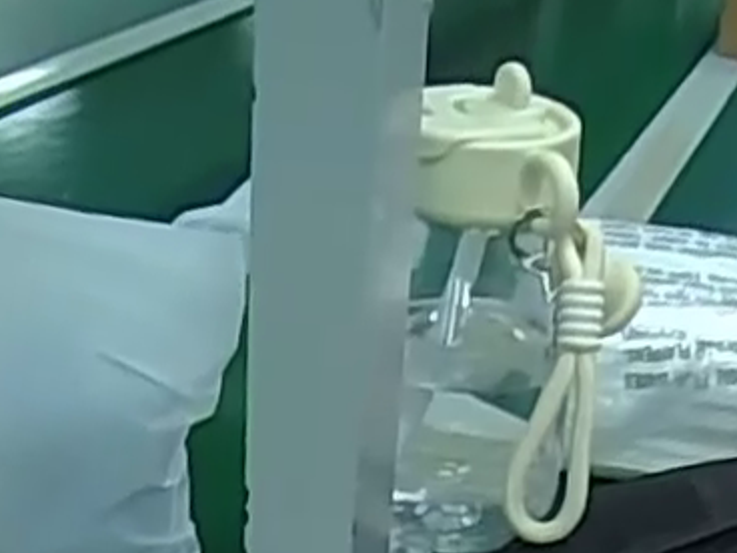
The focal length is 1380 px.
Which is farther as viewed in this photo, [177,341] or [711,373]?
[711,373]

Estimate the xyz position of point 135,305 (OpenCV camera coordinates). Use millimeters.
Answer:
(-72, 9, 432)

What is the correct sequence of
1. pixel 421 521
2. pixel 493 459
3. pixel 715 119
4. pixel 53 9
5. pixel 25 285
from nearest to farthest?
pixel 25 285 → pixel 421 521 → pixel 493 459 → pixel 715 119 → pixel 53 9

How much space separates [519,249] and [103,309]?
13.4 cm

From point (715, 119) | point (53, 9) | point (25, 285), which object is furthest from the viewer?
point (53, 9)

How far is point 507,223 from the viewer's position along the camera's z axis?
44.9 cm

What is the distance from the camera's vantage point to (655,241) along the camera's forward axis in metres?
0.612

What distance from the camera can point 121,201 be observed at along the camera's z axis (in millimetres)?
1096

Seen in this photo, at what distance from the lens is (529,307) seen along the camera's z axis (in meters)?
0.509

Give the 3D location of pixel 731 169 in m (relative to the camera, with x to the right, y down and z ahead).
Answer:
(0.272, -0.080, 1.024)

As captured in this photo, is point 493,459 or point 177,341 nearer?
point 177,341

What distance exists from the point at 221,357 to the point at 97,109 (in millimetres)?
611

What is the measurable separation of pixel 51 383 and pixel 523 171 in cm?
16.4

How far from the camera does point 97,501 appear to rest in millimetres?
447

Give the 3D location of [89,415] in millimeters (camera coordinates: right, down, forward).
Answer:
(-89, 44, 444)

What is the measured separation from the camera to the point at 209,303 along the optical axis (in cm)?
44.0

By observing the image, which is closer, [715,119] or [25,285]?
[25,285]

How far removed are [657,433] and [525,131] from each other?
0.505 feet

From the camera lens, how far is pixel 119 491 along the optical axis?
44.7 centimetres

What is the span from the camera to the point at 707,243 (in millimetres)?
615

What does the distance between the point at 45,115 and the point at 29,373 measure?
1.860ft

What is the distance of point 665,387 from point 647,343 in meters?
0.018

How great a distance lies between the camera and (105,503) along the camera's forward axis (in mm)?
447
